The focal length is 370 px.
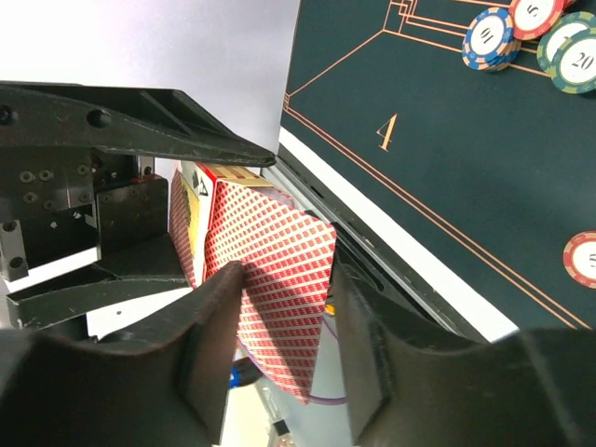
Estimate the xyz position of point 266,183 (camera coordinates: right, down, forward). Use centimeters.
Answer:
(-1.2, -1.6, 15.5)

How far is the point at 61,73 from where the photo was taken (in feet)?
1.70

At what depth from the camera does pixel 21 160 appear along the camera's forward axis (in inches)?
6.11

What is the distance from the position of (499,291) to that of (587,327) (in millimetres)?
69

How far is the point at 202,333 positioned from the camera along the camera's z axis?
3.07 inches

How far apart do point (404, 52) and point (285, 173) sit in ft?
1.07

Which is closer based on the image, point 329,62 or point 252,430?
point 329,62

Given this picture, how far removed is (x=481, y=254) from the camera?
0.34 m

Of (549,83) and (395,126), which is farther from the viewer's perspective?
(395,126)

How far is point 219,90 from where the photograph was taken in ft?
2.07

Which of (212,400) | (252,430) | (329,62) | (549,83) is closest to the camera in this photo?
(212,400)

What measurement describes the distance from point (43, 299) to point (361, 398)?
0.17 m

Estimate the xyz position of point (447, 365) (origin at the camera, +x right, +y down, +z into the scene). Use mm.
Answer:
(18, 17, 44)

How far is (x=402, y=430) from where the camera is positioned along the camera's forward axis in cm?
6.2

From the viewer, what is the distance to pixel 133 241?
0.687 feet

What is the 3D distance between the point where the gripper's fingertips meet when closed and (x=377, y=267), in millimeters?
350

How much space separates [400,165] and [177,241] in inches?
11.53

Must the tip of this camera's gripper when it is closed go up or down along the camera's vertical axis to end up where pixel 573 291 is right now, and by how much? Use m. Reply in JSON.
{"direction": "down", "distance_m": 0.034}

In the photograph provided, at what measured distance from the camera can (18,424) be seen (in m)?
0.03

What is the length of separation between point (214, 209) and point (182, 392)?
106mm

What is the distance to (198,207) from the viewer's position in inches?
6.89

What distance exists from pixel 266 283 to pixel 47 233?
0.12 metres

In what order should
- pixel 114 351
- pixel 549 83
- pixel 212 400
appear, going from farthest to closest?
1. pixel 549 83
2. pixel 212 400
3. pixel 114 351

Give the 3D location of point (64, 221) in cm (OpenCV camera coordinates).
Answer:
(-11.9, -0.1, 18.6)

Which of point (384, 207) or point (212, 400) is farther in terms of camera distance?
point (384, 207)

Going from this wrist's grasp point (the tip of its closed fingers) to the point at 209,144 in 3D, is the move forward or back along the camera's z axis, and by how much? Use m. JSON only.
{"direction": "forward", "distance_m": 0.024}

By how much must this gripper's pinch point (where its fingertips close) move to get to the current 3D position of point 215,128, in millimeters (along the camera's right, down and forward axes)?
(-40, -69, 44)
